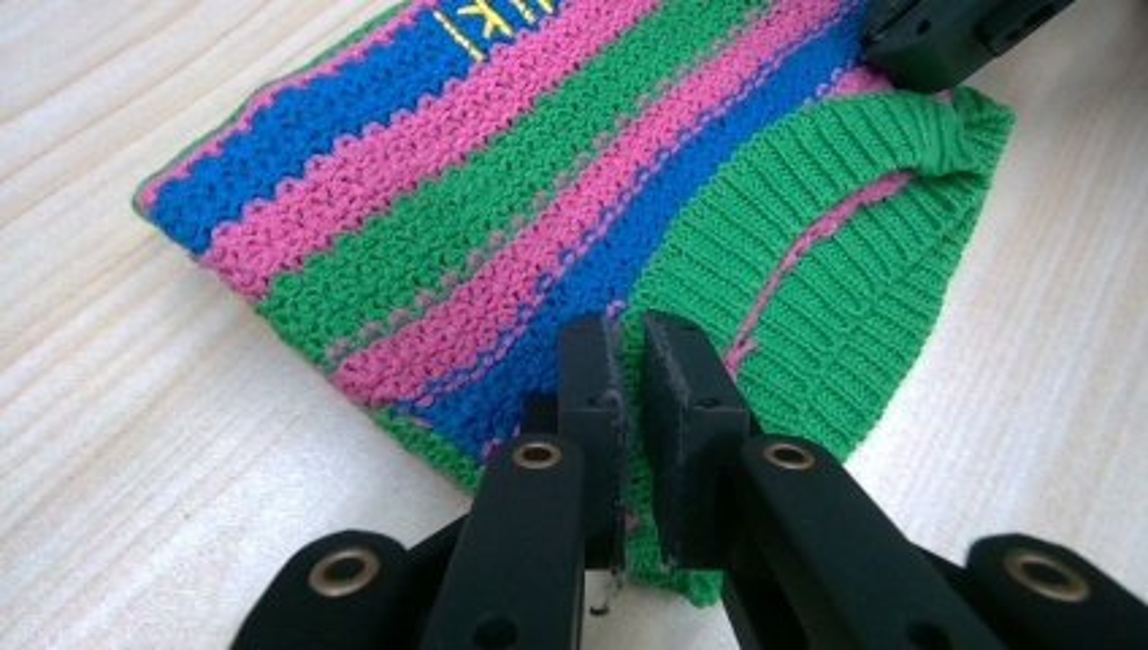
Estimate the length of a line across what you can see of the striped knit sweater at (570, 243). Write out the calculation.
True size ≈ 14.8 cm
Endpoints: (182, 243), (962, 243)
Size in pixels = 962 - 182 = 780 px
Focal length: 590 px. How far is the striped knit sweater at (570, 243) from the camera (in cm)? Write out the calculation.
Depth = focal length × true size / size in pixels = 590 × 14.8 / 780 = 11.2 cm
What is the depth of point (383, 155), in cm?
9.8
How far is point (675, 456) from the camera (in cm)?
7.5
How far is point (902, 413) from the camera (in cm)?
12.2
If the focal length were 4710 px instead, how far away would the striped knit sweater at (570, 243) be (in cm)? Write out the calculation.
Depth = focal length × true size / size in pixels = 4710 × 14.8 / 780 = 89.4 cm
